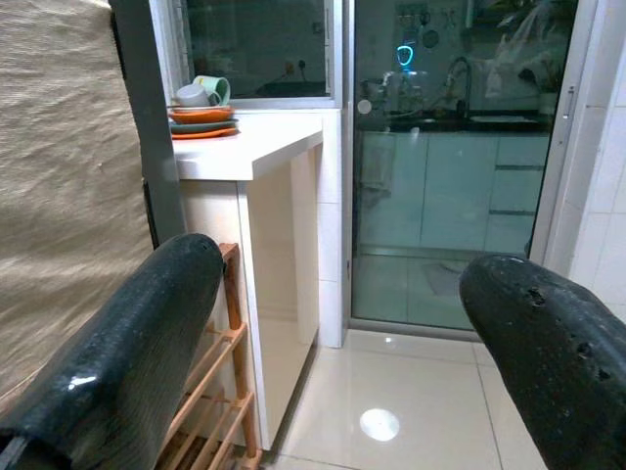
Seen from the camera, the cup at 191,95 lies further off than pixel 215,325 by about 11 in.
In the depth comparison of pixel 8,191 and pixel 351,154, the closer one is pixel 8,191.
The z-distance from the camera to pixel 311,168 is 42 in.
